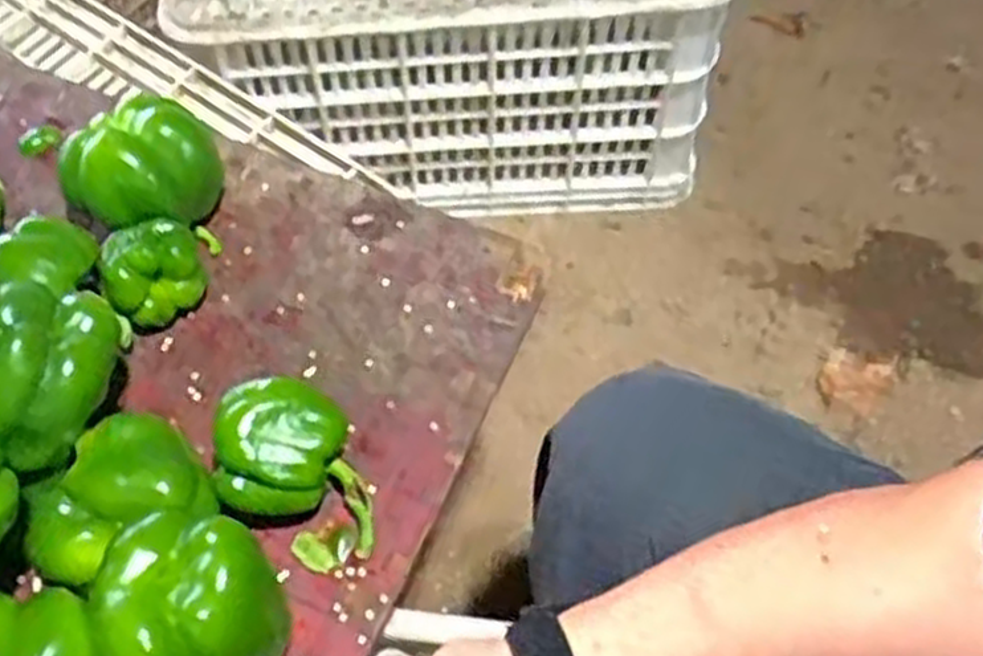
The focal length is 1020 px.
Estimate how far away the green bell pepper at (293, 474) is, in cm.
54.7
